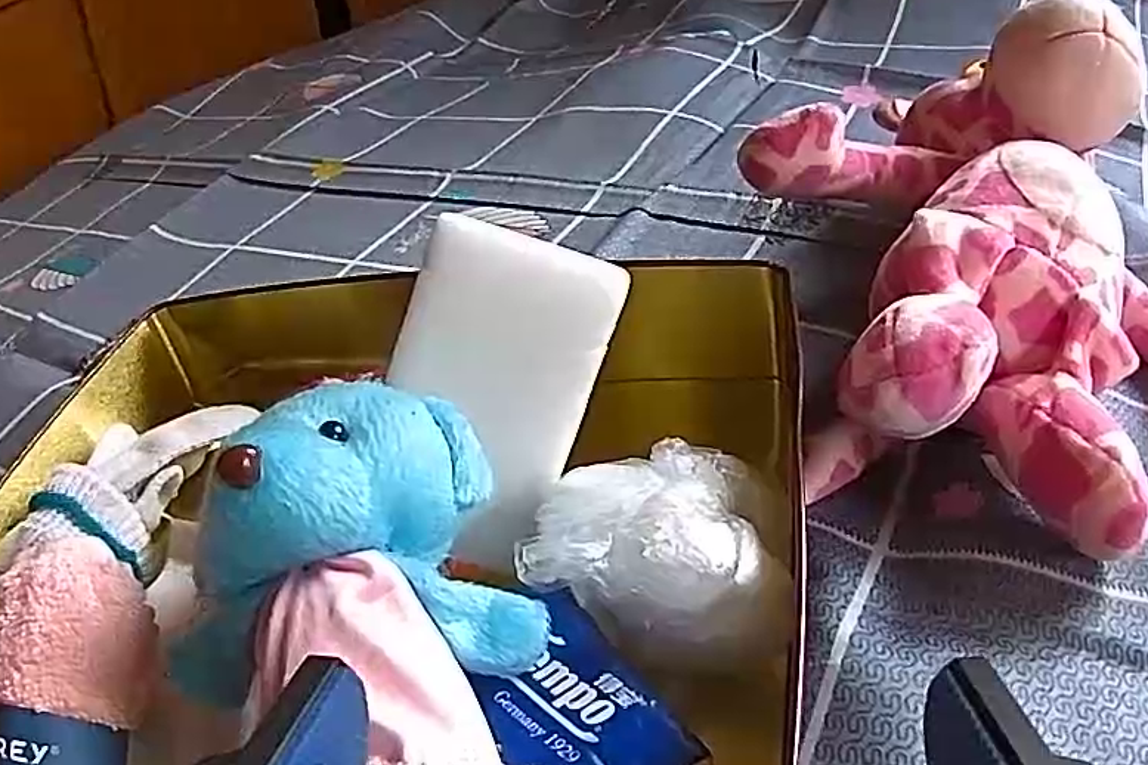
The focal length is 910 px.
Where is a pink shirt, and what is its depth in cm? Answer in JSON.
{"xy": [355, 572], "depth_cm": 19.5}
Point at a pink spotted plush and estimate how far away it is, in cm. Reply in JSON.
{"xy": [1020, 288], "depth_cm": 27.0}
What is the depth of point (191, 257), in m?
0.508
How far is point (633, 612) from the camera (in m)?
0.225
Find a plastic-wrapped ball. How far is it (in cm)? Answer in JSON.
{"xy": [665, 554], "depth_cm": 22.3}
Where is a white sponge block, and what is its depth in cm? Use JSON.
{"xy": [510, 377], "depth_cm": 24.9}
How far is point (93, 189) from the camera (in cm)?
65.2
